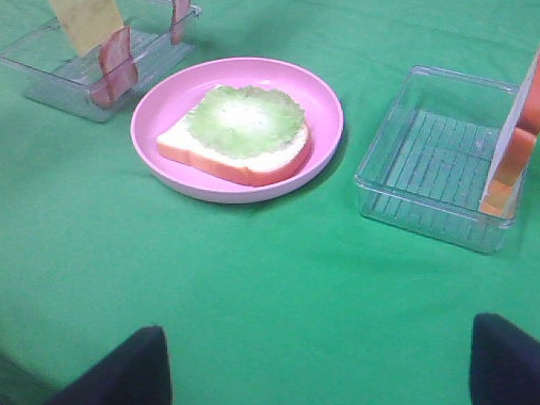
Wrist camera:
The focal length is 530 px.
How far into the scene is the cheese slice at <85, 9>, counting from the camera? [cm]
50.6 centimeters
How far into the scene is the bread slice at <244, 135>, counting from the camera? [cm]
50.4 centimeters
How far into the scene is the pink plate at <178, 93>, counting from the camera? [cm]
56.9 centimeters
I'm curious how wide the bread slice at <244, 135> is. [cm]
13.5 centimeters
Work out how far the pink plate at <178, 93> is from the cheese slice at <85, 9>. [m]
0.114 meters
